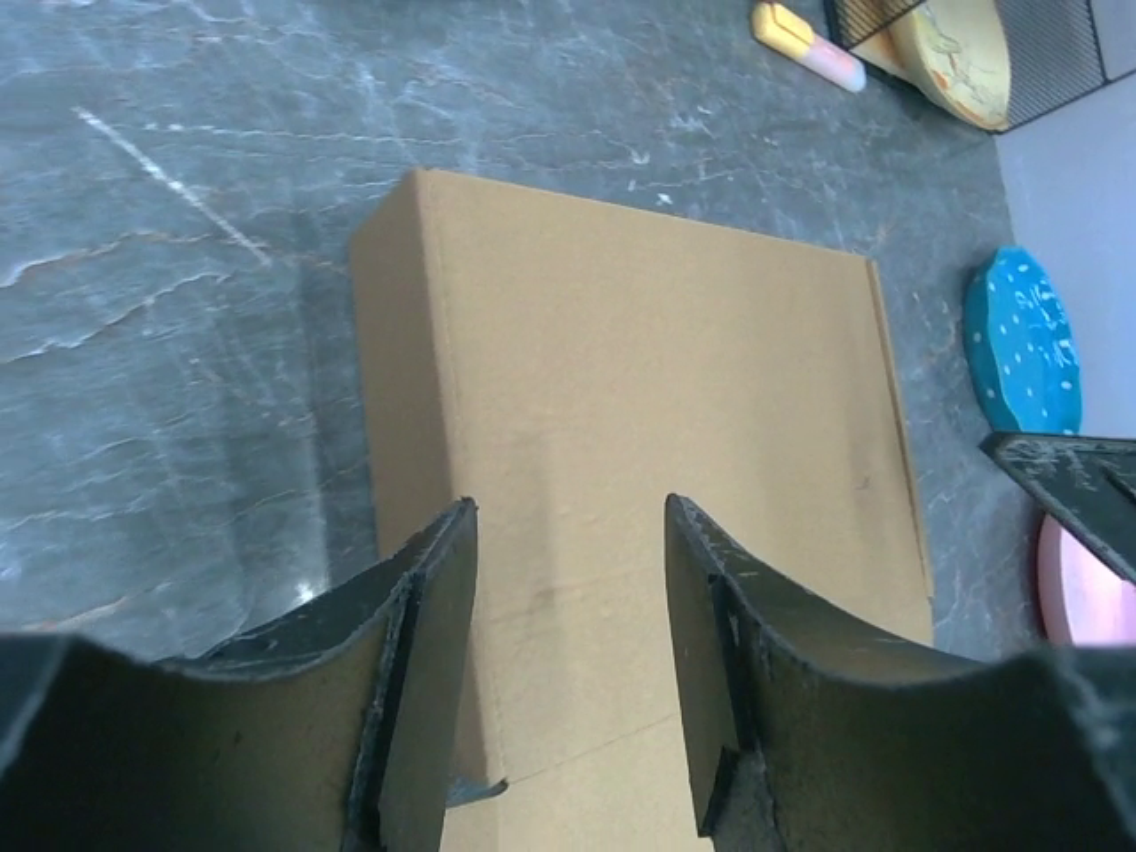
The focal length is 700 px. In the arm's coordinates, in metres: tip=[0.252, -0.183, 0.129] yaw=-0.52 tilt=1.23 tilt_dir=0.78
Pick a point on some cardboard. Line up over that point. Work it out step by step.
Cardboard: at (577, 359)
Going straight down, the gripper lands at: (367, 550)
Gap right in the picture ≈ 0.043 m
Gap up in the picture ≈ 0.060 m
Picture right, in the arm's axes = (cos(yaw), sin(yaw)) = (cos(-0.52), sin(-0.52)) = (0.868, -0.497)
Picture up, in the arm's axes = (-sin(yaw), cos(yaw)) = (0.497, 0.868)
Move = gap right × picture right + gap up × picture up = 0.043 × (0.868, -0.497) + 0.060 × (0.497, 0.868) = (0.067, 0.031) m
Target = tip + move = (0.252, -0.183) + (0.067, 0.031) = (0.319, -0.152) m
Length of the move = √(0.067² + 0.031²) = 0.074 m
Lined up before moving (within 0.02 m)? 0.074 ≥ 0.02, so no
